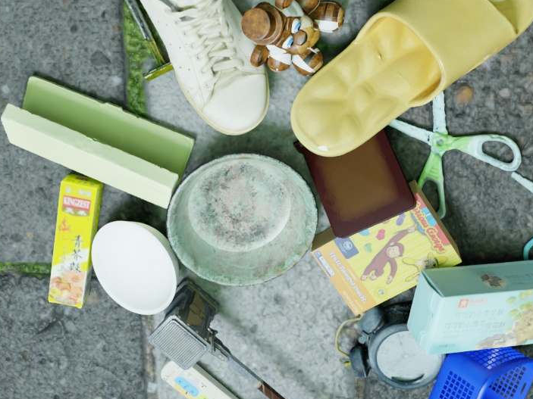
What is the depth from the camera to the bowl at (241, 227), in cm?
73.2
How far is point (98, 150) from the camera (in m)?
0.688
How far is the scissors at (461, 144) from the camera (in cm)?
71.6
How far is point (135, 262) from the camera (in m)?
0.742
